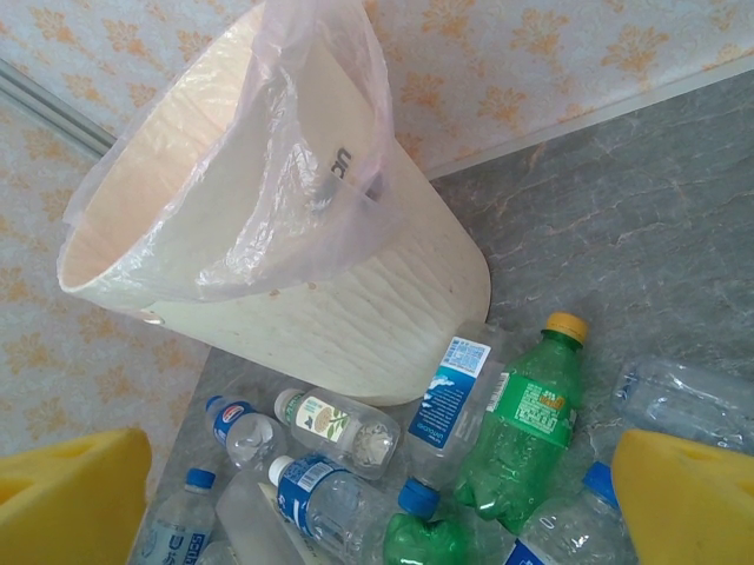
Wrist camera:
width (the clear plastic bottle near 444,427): 5.0cm
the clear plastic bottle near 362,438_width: 5.4cm
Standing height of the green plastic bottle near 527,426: 6.1cm
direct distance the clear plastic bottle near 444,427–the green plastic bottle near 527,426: 6.7cm
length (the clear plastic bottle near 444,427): 16.1cm
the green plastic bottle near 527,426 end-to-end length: 15.9cm
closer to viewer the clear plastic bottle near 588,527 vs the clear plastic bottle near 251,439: the clear plastic bottle near 588,527
